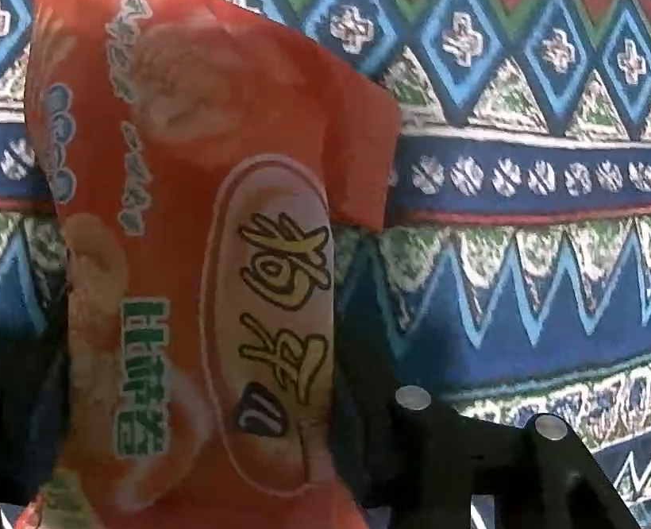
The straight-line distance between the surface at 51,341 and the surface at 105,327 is one centimetre.
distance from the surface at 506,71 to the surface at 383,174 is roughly five centimetres
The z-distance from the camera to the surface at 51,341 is eight centimetres.
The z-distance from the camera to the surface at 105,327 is eight centimetres.
